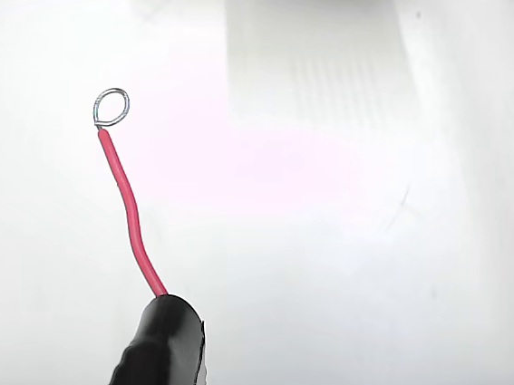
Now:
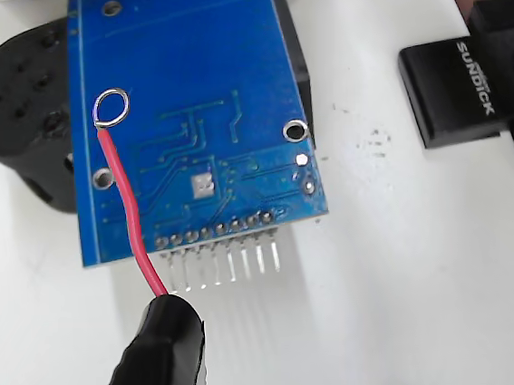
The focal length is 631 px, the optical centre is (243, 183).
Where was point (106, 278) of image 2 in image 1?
[222, 27]
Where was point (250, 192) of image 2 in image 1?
out of view
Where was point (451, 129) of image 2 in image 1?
out of view
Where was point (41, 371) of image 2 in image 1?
[134, 99]
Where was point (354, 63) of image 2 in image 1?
out of view
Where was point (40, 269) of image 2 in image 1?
[154, 16]
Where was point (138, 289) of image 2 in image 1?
[252, 38]
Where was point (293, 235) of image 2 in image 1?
[397, 20]
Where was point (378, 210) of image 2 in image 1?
[467, 19]
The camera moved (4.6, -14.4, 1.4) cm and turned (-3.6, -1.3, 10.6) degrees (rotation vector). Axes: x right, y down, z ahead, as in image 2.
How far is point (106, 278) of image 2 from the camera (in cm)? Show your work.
Same point in image 1: (222, 27)
Lens distortion: too large to triangulate
Estimated depth ≈ 29.6 cm
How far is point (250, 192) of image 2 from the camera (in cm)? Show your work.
Same point in image 1: out of view, so can't triangulate
Estimated depth ≈ 21.6 cm
